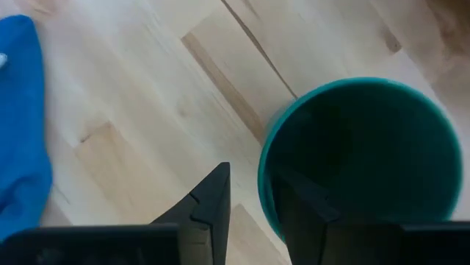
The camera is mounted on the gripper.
[request] Would pushing the green cup at pixel 363,135 toward the gripper mean moving it leftward in the camera's view?
[reply] yes
[request] With columns numbered from the left edge, is the column shift that would bring the green cup at pixel 363,135 to the centre negative or positive?
[reply] negative
